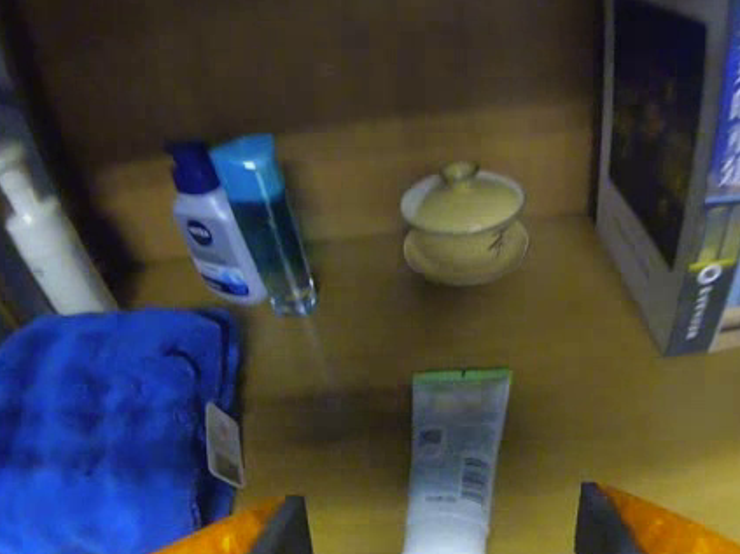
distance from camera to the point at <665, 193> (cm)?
Around 29 centimeters.

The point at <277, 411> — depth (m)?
0.33 meters from the camera.

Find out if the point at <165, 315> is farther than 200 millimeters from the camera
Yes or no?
Yes

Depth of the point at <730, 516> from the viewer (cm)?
Somewhere near 22 centimeters.

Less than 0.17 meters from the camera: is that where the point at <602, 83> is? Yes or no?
No

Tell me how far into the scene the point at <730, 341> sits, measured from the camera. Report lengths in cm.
Roughly 31 centimeters from the viewpoint.

